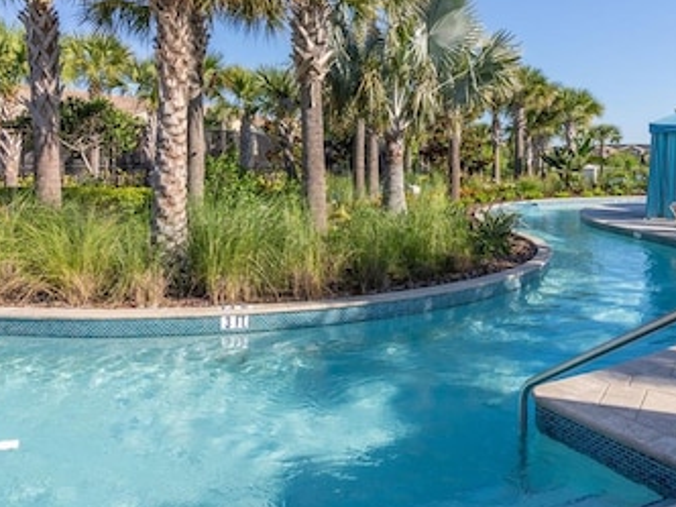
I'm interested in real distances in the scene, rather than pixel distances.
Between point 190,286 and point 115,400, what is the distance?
2.26 meters

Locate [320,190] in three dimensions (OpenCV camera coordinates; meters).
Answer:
(-0.24, -1.00, 9.63)

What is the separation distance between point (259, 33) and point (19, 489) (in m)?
8.27

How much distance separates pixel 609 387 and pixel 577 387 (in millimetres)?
221

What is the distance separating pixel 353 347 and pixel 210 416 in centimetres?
183

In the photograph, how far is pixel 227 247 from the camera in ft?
23.7

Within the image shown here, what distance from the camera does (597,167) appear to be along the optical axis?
28.6m

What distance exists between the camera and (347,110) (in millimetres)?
13947

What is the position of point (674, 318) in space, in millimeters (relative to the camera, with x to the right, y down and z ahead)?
(1656, 319, 2923)

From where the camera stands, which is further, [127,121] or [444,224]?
[127,121]

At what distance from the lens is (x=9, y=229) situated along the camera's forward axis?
7.69 m

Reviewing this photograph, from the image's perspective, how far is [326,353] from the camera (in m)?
6.26

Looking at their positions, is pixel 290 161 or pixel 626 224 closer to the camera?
pixel 626 224

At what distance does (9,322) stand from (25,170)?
19279mm

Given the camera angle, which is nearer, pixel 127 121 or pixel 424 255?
pixel 424 255

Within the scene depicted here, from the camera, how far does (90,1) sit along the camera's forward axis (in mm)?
10229

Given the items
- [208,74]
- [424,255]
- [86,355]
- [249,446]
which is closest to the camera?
[249,446]

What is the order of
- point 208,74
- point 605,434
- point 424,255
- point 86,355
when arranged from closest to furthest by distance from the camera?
point 605,434 < point 86,355 < point 424,255 < point 208,74

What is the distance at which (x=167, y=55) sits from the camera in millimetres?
7323

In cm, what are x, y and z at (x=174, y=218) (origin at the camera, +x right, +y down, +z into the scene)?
(-191, -43, 755)

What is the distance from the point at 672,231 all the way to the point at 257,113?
50.5 feet

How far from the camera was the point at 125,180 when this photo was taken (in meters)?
20.8

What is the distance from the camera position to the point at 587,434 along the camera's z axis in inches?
143
